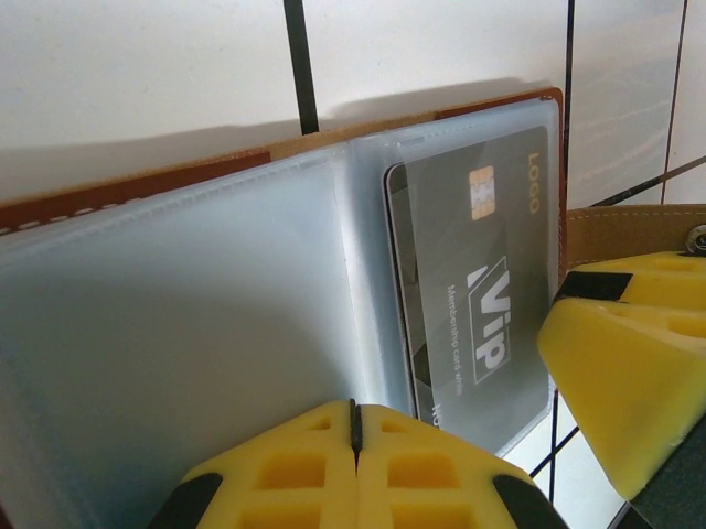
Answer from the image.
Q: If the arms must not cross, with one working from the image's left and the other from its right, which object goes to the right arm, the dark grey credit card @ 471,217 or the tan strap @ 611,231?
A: The tan strap
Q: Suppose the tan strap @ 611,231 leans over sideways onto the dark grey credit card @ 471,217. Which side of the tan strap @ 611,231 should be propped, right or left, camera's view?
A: Left
